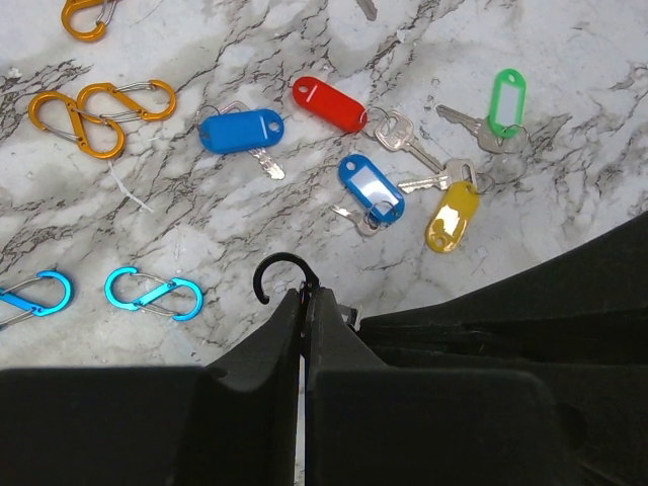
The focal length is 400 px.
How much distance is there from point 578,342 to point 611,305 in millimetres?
11

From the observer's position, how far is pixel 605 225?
0.273 metres

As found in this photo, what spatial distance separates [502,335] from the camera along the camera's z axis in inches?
3.66

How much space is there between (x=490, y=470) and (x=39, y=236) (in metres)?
0.247

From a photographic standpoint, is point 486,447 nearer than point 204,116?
Yes

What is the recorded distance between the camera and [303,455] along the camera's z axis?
0.062 metres

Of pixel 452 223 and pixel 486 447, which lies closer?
pixel 486 447

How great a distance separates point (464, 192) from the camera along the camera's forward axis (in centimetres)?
25.1

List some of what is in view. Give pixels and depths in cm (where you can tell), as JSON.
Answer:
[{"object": "black hooked keyring", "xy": [289, 257]}, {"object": "blue-tagged key", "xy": [241, 131], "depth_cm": 22.7}]

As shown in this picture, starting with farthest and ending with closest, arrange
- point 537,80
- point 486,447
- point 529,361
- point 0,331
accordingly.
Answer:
1. point 537,80
2. point 0,331
3. point 529,361
4. point 486,447

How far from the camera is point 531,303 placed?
0.088 m

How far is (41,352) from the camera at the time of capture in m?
0.206

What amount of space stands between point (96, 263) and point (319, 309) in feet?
0.517

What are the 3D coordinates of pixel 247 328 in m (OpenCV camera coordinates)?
(-0.046, 0.046, 0.226)

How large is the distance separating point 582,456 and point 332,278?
0.176 m

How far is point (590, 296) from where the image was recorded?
7.6 centimetres

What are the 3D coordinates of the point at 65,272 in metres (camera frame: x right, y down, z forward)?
(-0.141, 0.013, 0.211)

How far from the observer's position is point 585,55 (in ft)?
0.913
